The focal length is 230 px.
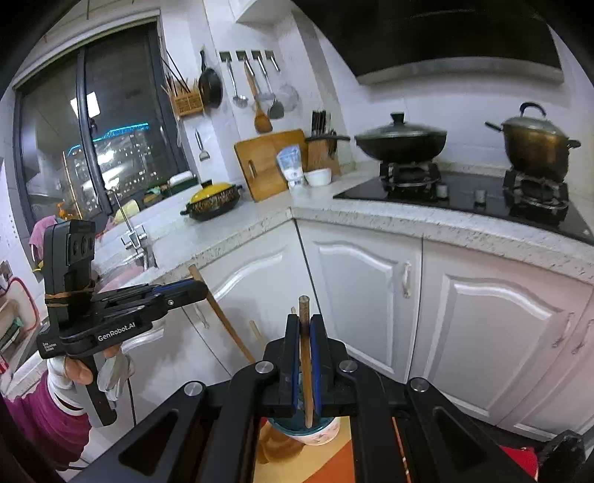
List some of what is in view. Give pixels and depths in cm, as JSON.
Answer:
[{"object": "wall", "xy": [260, 97], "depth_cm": 82.9}]

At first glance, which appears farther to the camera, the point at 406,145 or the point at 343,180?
the point at 343,180

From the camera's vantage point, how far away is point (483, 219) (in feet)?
1.149

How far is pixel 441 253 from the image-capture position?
17.15 inches

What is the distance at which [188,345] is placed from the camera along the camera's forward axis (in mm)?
639

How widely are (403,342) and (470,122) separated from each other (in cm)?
88.3

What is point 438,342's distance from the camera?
549 mm

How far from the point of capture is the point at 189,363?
2.130 feet

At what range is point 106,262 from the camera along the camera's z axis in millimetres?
775

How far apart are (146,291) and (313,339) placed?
0.632 feet

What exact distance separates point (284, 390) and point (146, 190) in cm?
126.4

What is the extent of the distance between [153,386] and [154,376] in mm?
44

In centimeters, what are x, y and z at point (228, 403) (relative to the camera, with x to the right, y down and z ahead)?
(-2.3, 4.5, 6.1)

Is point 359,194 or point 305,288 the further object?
point 305,288

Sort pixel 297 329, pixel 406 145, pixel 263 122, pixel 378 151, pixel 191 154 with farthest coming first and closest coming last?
pixel 191 154 → pixel 263 122 → pixel 378 151 → pixel 406 145 → pixel 297 329

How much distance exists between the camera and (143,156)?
939 mm

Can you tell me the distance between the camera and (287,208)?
0.739m

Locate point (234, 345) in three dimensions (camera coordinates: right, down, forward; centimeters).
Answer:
(-22.9, 28.9, 75.4)
